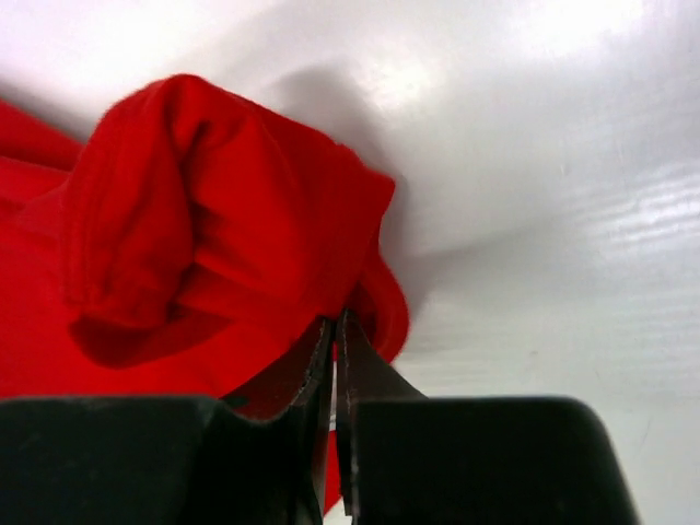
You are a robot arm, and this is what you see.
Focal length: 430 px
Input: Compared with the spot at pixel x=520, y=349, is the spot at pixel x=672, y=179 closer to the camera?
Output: Yes
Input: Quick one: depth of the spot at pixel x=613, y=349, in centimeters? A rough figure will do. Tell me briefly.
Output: The depth is 16 centimetres.
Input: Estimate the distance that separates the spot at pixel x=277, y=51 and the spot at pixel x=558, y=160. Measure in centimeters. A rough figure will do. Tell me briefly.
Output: Somewhere around 10 centimetres.
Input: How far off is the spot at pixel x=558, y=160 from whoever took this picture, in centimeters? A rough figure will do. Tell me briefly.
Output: It's about 14 centimetres away.
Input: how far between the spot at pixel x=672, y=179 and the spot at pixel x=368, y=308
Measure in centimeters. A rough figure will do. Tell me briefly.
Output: I'd say 11 centimetres.
